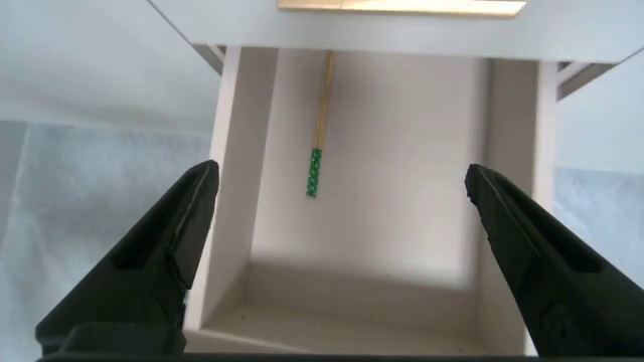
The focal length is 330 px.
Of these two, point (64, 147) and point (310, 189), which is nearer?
point (310, 189)

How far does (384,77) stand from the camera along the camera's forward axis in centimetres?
46.6

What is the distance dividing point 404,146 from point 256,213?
22.9 cm

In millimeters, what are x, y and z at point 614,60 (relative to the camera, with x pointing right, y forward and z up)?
(233, 263, 95)

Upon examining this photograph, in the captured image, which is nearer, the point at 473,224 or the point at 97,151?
the point at 473,224

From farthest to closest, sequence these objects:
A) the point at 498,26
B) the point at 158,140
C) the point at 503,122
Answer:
the point at 158,140 → the point at 503,122 → the point at 498,26

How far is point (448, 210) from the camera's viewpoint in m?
0.435

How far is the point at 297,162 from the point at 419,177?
0.170 meters

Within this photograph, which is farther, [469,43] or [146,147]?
[146,147]

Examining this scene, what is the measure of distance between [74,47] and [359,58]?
0.340 metres

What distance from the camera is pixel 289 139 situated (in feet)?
1.560

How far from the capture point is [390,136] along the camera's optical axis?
1.497ft

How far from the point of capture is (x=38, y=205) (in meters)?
0.929

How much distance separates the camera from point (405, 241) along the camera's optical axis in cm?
44.5

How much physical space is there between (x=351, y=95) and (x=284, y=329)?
0.321 m

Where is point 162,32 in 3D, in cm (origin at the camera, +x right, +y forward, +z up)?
(-14.1, 29.0, 13.0)

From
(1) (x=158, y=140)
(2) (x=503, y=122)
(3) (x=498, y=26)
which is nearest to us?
(3) (x=498, y=26)

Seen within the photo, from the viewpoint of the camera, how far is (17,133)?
91.2cm

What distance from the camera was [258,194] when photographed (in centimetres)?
47.4

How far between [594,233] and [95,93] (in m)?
0.994

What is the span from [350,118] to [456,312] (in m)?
0.296

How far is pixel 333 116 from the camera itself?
0.472 meters

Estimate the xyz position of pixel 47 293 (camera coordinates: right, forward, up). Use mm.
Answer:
(-784, 934, -325)
